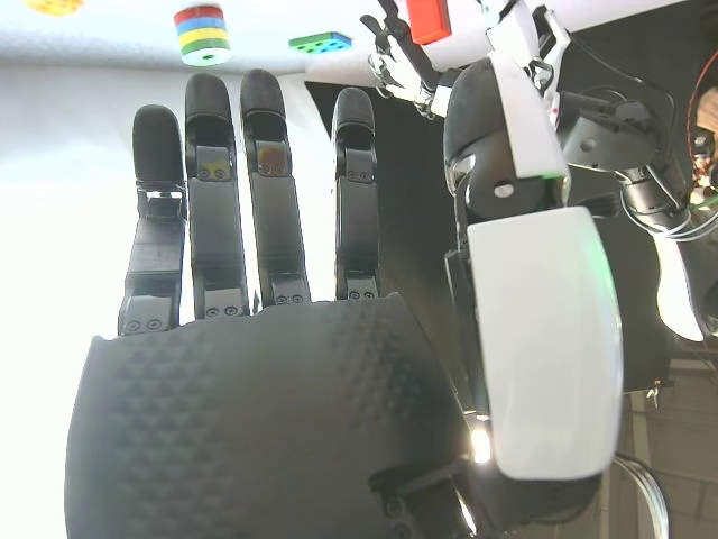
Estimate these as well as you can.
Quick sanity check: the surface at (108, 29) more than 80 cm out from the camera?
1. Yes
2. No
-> 2
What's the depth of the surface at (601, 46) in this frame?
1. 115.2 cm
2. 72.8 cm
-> 2
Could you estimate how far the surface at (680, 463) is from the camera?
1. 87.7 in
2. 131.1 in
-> 1
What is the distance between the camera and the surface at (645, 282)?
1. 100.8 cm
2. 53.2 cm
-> 1
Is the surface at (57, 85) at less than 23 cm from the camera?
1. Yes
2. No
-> 2
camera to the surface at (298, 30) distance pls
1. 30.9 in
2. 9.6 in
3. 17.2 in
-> 3
